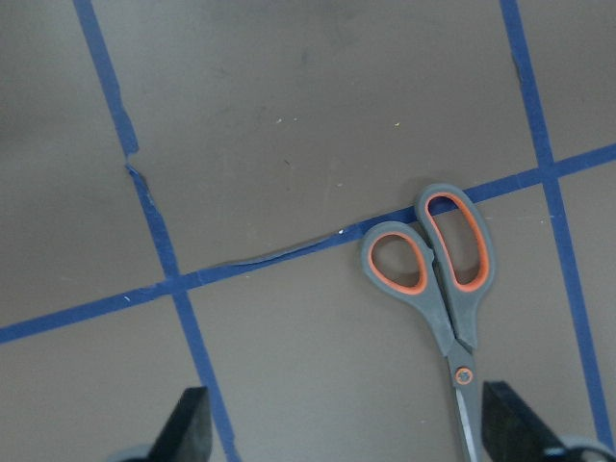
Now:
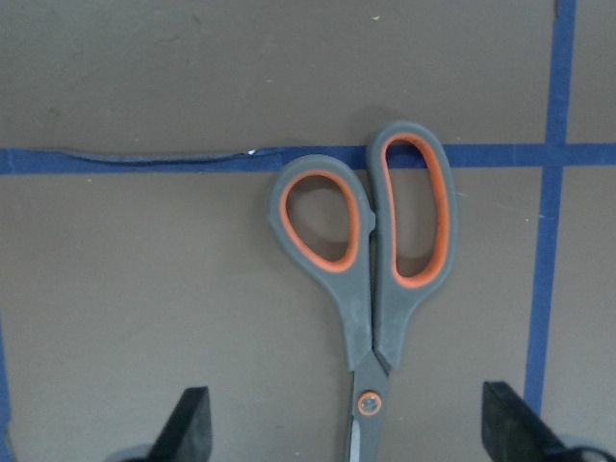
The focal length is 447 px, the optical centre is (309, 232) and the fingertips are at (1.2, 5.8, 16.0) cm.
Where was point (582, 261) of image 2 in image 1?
[593, 238]
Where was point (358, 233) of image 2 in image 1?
[424, 265]
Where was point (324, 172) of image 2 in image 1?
[391, 233]
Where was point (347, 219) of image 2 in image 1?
[414, 257]
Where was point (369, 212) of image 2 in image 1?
[427, 249]
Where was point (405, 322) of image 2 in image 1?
[473, 315]
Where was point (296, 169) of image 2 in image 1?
[372, 236]
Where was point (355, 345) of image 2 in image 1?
[442, 338]
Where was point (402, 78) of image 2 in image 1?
[425, 156]
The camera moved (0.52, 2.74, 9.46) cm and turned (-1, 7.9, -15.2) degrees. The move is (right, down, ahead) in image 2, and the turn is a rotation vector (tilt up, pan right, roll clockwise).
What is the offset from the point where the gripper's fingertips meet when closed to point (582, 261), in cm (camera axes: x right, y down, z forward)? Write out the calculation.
Match in image 1: (593, 238)
Lens distortion: small
Corrected for the turn = (593, 238) rotated by (1, -7.9, 15.2) degrees = (504, 291)
Disparity in x = 504 - 582 = -78 px
Pixels from centre = 504 - 309 = 195 px
Depth = (focal length × move right - pixels from centre × move ahead) / disparity = (447 × 0.52 - 195 × 9.46) / (-78) = (232.44 - 1844.7) / (-78) = -1612.26 / (-78) = 20.7 cm
Right of the camera = (x - centre x) × depth / focal length = (582 - 309) × 20.7 / 447 = 12.6 cm
Down from the camera = (y - centre y) × depth / focal length = (261 - 232) × 20.7 / 447 = 1.3 cm
Offset = (right, down, depth) - fingertips = (12.6, 1.3, 20.7) - (1.2, 5.8, 16.0) = (11.4, -4.5, 4.7) cm
Between the fingers? no
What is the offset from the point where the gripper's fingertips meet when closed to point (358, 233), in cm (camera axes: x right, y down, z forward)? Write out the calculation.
Match in image 1: (424, 265)
Lens distortion: small
Corrected for the turn = (424, 265) rotated by (1, -7.9, 15.2) degrees = (349, 277)
Disparity in y = 277 - 233 = 44 px
Pixels from centre = 277 - 232 = 45 px
Depth = (focal length × move down - pixels from centre × move ahead) / disparity = (447 × 2.74 - 45 × 9.46) / 44 = (1224.78 - 425.7) / 44 = 799.08 / 44 = 18.2 cm
Right of the camera = (x - centre x) × depth / focal length = (358 - 309) × 18.2 / 447 = 2.0 cm
Down from the camera = (y - centre y) × depth / focal length = (233 - 232) × 18.2 / 447 = 0.0 cm
Offset = (right, down, depth) - fingertips = (2.0, 0.0, 18.2) - (1.2, 5.8, 16.0) = (0.8, -5.8, 2.2) cm
Between the fingers? no
